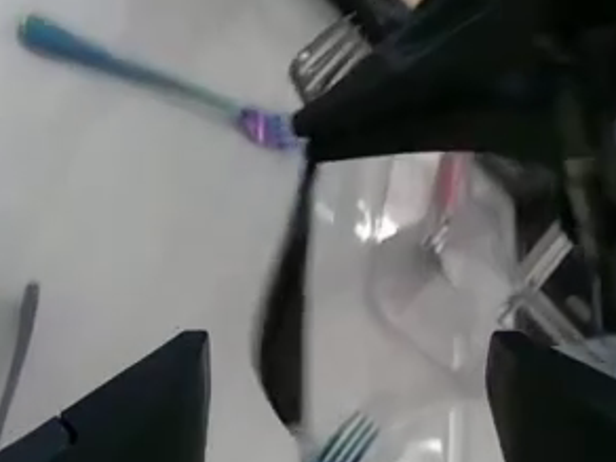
The distance between the lens and the spot at [70, 292] is 0.289 m.
In the real scene, the spot at [41, 256] and the spot at [427, 281] are separated by 0.325 m, point to point.
The range from the camera to the spot at [427, 281] is 0.534 m.
